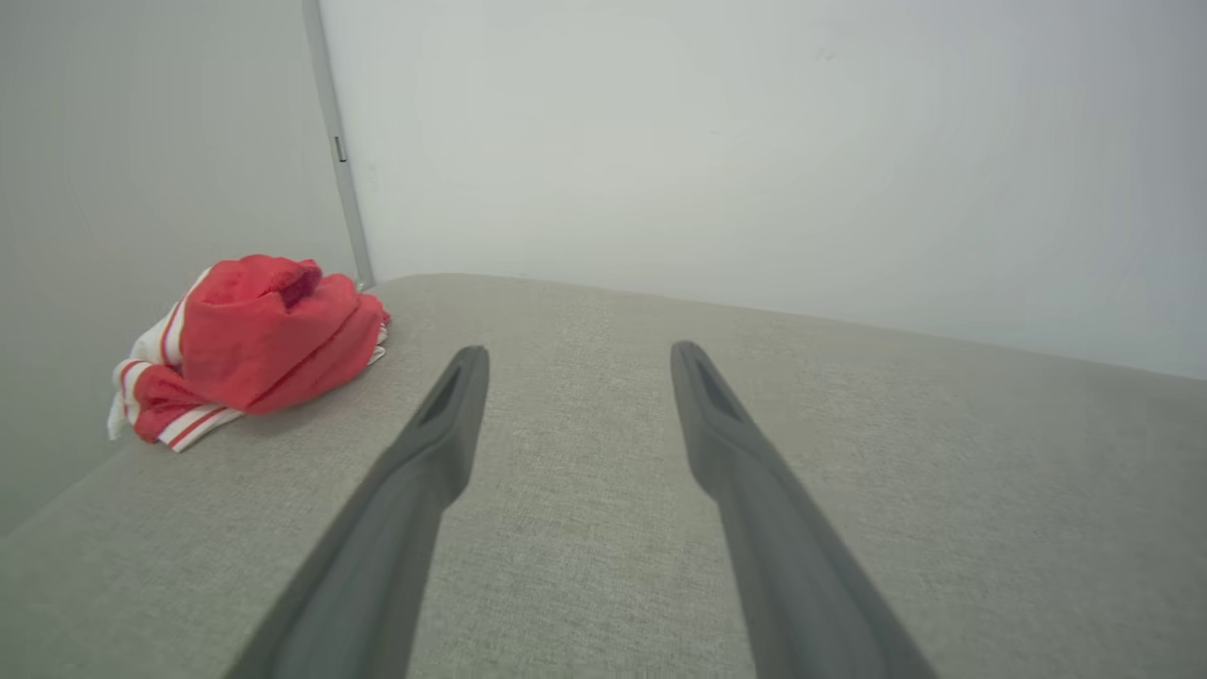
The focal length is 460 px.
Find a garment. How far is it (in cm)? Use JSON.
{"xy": [255, 345], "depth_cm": 25.4}
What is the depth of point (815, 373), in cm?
37.0
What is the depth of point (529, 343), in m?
0.393
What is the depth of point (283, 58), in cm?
56.2
